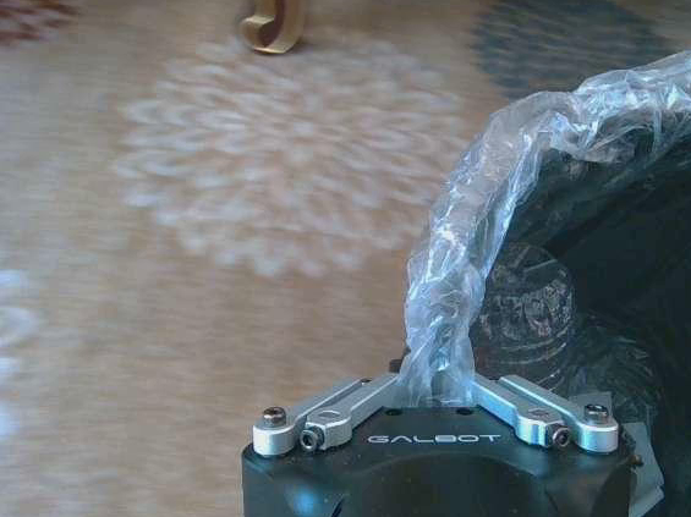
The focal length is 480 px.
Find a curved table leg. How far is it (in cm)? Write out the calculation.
Position in the image: (272, 11)
Edge pixels: (254, 4), (304, 6)
Span in pixels = √((304 − 254)² + (6 − 4)²) = 50 px
True span ≈ 6.7 cm
Depth = focal length × true span ÷ span in pixels = 480 × 6.7 ÷ 50 = 64.3 cm
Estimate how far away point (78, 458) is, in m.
0.414
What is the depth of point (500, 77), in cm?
74.0
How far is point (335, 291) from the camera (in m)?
0.523
